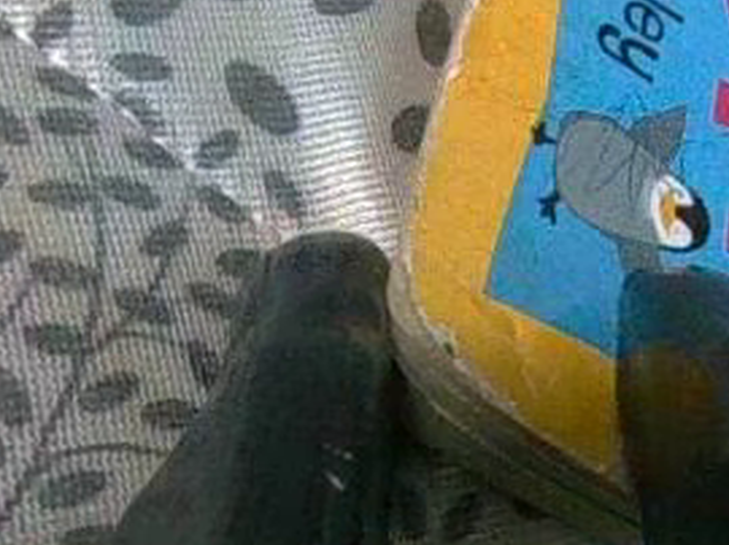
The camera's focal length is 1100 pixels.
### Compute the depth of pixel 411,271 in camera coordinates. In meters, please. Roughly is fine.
0.10

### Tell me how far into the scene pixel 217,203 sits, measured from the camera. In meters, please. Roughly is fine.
0.10

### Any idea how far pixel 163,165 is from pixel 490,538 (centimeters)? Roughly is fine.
4

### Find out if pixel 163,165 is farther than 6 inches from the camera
no

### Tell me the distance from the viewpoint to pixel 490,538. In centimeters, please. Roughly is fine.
10

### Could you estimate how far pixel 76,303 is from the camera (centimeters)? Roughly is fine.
9

